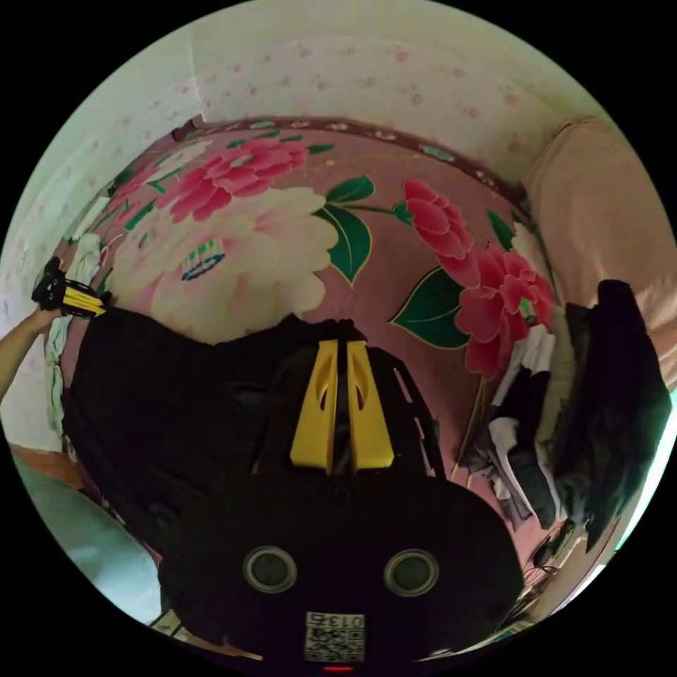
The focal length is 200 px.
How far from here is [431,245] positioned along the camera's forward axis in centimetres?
44.7

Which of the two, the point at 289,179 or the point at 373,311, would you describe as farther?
the point at 289,179

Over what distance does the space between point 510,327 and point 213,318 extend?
69.5cm

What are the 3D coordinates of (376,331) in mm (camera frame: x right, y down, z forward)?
(69, -22, 363)

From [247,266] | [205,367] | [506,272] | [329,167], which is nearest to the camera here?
[205,367]

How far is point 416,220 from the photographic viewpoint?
0.476m

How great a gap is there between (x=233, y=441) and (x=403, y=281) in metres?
0.452

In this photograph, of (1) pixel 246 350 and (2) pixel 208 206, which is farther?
(2) pixel 208 206

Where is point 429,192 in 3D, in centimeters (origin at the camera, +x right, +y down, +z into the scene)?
(32.0, -54.2, 54.1)

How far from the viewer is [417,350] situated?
35.9cm

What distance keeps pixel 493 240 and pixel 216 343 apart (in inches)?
33.60

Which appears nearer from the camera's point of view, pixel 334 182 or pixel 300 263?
pixel 300 263

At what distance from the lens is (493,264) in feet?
1.502

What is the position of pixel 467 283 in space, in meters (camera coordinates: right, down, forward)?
(0.321, -0.150, 0.421)

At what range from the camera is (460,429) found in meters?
0.316

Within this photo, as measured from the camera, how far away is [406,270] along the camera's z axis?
41.2 cm

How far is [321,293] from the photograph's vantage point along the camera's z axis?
14.92 inches

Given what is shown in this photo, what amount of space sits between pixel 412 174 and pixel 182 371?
96.7 cm

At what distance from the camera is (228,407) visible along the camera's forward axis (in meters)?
0.297

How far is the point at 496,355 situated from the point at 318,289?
42.3 cm

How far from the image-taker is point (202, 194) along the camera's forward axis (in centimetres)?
48.6

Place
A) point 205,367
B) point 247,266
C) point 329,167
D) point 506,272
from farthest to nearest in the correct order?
point 329,167 > point 506,272 > point 247,266 > point 205,367

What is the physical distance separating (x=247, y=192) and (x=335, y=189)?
284 millimetres
